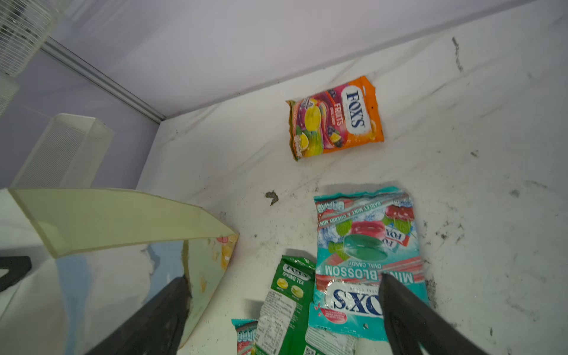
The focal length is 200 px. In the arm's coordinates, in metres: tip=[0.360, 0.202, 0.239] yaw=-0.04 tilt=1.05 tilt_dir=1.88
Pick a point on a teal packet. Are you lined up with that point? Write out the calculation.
Teal packet: at (367, 235)
Spot straight below the gripper: (356, 284)
Offset right in the picture ≈ 0.020 m
Offset up in the picture ≈ 0.053 m
Picture right, in the arm's axes = (cos(yaw), sin(yaw)) = (cos(-0.04), sin(-0.04)) = (0.999, -0.040)
Picture up, in the arm's axes = (-sin(yaw), cos(yaw)) = (0.040, 0.999)
Move = offset right × picture right + offset up × picture up = 0.020 × (0.999, -0.040) + 0.053 × (0.040, 0.999) = (0.022, 0.052) m
Goal = tip + move = (0.360, 0.202) + (0.022, 0.052) = (0.382, 0.254) m
Distance to move = √(0.022² + 0.052²) = 0.056 m
Lined up (within 0.02 m)? 0.056 ≥ 0.02, so no
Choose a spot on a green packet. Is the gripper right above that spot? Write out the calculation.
Green packet: at (285, 335)
Spot straight below the gripper: (356, 284)
Offset right in the picture ≈ -0.093 m
Offset up in the picture ≈ -0.052 m
Picture right, in the arm's axes = (cos(yaw), sin(yaw)) = (cos(-0.04), sin(-0.04)) = (0.999, -0.040)
Picture up, in the arm's axes = (-sin(yaw), cos(yaw)) = (0.040, 0.999)
Move = offset right × picture right + offset up × picture up = -0.093 × (0.999, -0.040) + (-0.052) × (0.040, 0.999) = (-0.095, -0.048) m
Goal = tip + move = (0.360, 0.202) + (-0.095, -0.048) = (0.265, 0.154) m
Distance to move = √((-0.095)² + (-0.048)²) = 0.106 m
Lined up (within 0.02 m)? 0.106 ≥ 0.02, so no
